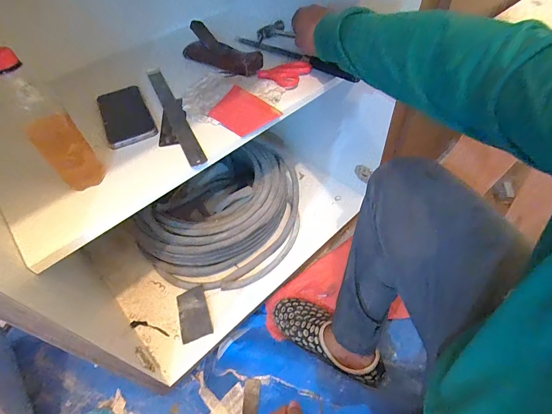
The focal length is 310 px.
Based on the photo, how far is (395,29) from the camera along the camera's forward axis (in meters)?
0.383

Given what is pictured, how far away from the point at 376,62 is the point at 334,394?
645 mm

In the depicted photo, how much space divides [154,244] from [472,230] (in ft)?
2.058

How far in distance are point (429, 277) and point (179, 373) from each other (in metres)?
0.509

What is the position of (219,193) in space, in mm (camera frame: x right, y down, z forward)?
(-162, -40, 896)

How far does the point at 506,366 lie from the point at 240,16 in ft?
2.714

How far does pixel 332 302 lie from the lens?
80.4 cm

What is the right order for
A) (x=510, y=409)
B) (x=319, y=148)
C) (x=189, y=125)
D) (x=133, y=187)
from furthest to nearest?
(x=319, y=148) → (x=189, y=125) → (x=133, y=187) → (x=510, y=409)

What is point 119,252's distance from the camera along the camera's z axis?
0.847 meters

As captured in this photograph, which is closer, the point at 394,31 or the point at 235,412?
the point at 394,31

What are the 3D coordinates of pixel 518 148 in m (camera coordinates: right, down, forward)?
(0.224, -0.054, 0.287)

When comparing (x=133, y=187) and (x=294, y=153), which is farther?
(x=294, y=153)

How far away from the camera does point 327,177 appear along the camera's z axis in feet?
2.934

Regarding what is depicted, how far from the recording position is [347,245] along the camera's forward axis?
32.32 inches

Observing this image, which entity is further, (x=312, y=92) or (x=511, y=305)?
(x=312, y=92)

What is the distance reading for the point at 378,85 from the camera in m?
0.444

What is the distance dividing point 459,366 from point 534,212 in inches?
26.30

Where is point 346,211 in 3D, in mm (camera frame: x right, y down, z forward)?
(195, 11, 852)

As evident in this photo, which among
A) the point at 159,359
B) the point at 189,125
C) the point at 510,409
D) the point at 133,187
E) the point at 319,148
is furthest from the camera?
the point at 319,148

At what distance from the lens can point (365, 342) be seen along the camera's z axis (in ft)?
2.041

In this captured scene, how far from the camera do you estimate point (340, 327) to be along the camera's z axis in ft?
2.138

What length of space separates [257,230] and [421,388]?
496 mm

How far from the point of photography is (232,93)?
54.8cm
